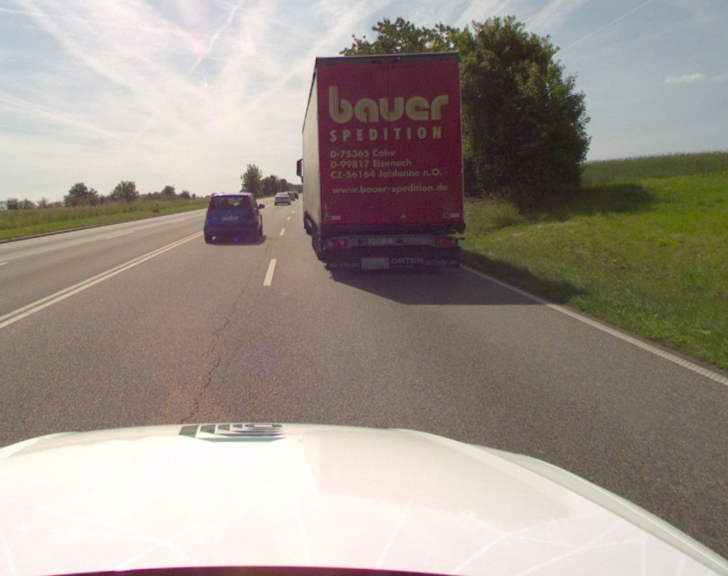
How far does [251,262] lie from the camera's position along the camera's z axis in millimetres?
13649

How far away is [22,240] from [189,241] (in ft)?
23.4

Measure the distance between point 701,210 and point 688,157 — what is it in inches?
1145

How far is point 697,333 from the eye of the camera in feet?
23.8

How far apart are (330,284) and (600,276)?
4.11m

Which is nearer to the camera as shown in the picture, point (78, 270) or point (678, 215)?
point (78, 270)

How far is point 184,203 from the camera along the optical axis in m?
63.3

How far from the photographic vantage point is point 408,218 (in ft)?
37.5

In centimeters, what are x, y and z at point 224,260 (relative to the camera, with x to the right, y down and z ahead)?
(-325, -59, 1420)

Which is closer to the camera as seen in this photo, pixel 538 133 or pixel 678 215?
pixel 678 215

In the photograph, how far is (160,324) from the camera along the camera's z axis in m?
7.26

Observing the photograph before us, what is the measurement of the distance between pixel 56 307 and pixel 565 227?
1321 cm

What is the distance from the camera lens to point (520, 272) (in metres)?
11.7

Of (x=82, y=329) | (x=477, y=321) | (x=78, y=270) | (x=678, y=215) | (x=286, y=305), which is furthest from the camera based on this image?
(x=678, y=215)

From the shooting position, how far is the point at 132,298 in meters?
8.89

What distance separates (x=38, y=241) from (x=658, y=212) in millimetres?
19106

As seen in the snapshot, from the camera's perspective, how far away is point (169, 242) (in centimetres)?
1942

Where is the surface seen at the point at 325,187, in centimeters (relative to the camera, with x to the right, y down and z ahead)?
(-73, -173, 1103)

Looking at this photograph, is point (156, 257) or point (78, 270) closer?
point (78, 270)

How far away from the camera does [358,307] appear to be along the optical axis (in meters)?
8.52

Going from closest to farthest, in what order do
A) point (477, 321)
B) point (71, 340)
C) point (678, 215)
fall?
point (71, 340) < point (477, 321) < point (678, 215)

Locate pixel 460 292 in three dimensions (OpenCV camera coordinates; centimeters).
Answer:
(130, 1, 1001)

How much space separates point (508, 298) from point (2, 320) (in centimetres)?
678
